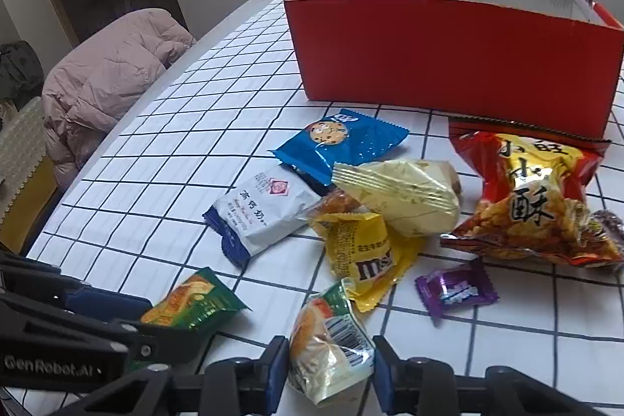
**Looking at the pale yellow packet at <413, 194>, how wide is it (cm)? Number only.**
4

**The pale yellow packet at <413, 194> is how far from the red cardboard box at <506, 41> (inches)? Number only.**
6

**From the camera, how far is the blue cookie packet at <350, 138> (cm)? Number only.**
25

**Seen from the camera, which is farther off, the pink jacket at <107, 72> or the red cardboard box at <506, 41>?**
pink jacket

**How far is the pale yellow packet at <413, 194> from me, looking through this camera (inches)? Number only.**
7

